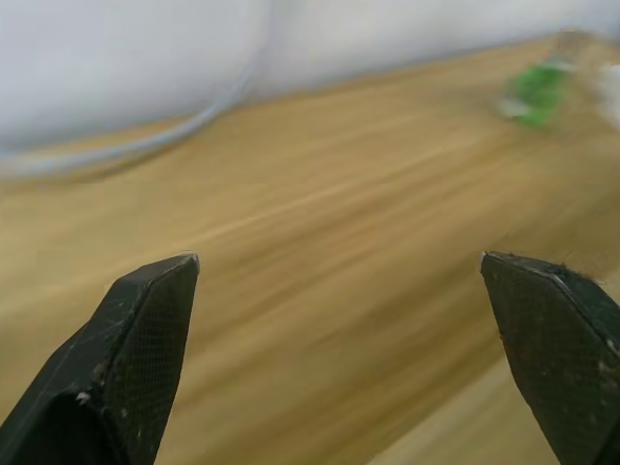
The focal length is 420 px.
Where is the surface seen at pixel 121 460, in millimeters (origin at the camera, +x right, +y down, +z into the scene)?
(-28, 34, 61)

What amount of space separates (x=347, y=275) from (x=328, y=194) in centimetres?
6.9

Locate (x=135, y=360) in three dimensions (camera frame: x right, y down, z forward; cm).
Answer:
(-2.8, 2.0, 6.5)

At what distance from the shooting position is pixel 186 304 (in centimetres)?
9.1

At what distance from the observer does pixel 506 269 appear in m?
0.091

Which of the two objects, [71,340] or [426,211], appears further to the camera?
[426,211]

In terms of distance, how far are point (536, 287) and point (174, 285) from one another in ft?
0.233

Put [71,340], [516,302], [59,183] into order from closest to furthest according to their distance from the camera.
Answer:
[71,340] < [516,302] < [59,183]

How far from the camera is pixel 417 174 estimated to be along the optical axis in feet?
1.073

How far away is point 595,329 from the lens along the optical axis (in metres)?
0.065

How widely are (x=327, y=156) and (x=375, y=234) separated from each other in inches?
3.13

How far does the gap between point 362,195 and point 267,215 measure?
0.074 meters

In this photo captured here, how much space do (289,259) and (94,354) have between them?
19.4 cm

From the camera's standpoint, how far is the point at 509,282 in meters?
0.090

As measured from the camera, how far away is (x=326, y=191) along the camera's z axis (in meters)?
0.296

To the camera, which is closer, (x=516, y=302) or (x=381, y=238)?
(x=516, y=302)

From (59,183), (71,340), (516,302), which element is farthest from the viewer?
(59,183)

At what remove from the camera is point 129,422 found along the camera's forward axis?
62 millimetres

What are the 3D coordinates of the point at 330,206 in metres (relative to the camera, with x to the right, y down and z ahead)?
(0.014, -0.018, 0.288)

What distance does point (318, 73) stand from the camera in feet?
1.251

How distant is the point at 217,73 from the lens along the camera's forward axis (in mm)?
320

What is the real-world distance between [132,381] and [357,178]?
0.264 meters

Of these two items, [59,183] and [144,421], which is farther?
[59,183]
